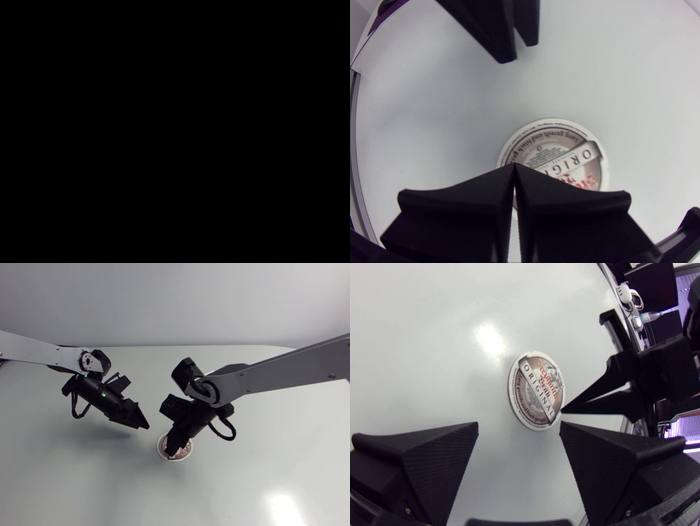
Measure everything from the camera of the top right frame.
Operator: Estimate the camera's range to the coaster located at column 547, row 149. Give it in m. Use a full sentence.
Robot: The estimated depth of the coaster located at column 547, row 149 from the camera is 0.14 m.
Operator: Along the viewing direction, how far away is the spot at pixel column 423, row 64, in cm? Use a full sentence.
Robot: The spot at pixel column 423, row 64 lies at roughly 19 cm from the camera.
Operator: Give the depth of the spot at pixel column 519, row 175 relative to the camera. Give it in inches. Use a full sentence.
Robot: In this image, the depth of the spot at pixel column 519, row 175 is roughly 4 in.
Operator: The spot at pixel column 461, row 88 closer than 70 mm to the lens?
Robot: no
